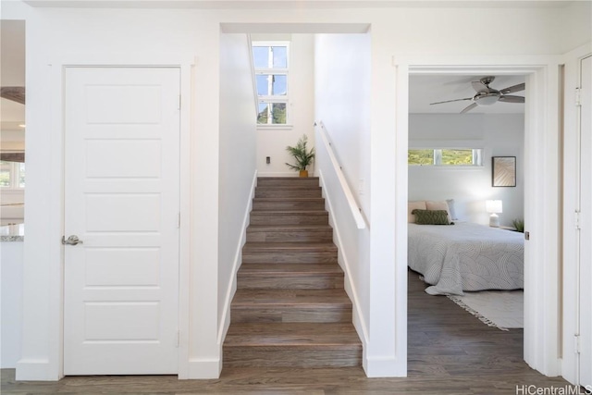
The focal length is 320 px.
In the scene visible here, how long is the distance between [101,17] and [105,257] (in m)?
1.61

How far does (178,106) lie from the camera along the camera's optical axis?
212cm

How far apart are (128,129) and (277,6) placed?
1.30 metres

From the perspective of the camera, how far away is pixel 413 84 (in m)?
4.48

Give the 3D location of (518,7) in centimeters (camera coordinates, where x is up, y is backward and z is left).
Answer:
(127, -212, -149)

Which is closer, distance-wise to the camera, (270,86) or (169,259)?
(169,259)

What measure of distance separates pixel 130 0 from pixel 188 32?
39 cm

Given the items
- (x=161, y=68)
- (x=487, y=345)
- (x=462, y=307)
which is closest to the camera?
(x=161, y=68)

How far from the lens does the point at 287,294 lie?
2.71m

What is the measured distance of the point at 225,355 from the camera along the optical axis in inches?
86.6

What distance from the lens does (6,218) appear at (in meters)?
4.86

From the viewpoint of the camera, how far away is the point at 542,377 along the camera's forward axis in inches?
83.3

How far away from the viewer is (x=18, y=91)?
2312 mm

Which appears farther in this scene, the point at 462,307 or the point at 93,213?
the point at 462,307

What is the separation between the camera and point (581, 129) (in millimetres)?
2029

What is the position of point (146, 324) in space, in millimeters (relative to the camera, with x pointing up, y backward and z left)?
(-853, -2125, 1005)

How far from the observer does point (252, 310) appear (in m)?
2.51

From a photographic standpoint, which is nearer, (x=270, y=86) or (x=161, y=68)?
(x=161, y=68)

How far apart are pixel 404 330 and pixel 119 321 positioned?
1920 millimetres

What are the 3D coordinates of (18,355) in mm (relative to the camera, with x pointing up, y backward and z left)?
(-1105, -2205, 1941)

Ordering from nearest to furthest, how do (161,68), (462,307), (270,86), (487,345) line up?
(161,68), (487,345), (462,307), (270,86)

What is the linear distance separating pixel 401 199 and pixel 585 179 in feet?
3.73

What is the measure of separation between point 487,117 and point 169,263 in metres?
6.50
